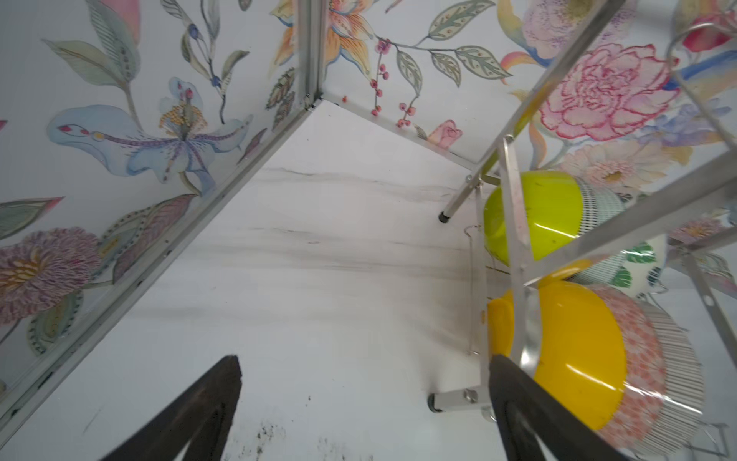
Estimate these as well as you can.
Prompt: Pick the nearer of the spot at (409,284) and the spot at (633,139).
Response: The spot at (409,284)

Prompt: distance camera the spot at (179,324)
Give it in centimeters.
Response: 26.1 cm

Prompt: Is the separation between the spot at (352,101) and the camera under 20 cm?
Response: No

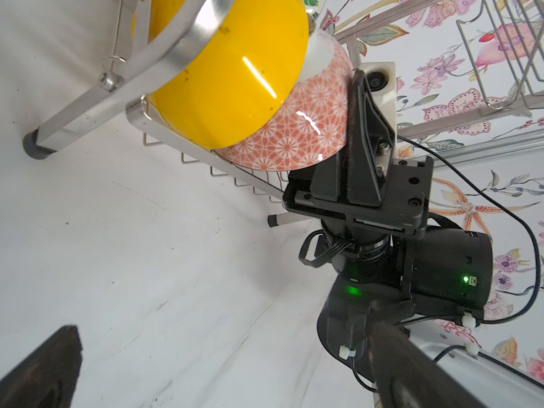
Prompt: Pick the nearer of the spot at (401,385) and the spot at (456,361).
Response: The spot at (401,385)

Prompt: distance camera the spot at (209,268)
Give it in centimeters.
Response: 29.4 cm

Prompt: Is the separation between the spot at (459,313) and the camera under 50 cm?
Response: Yes

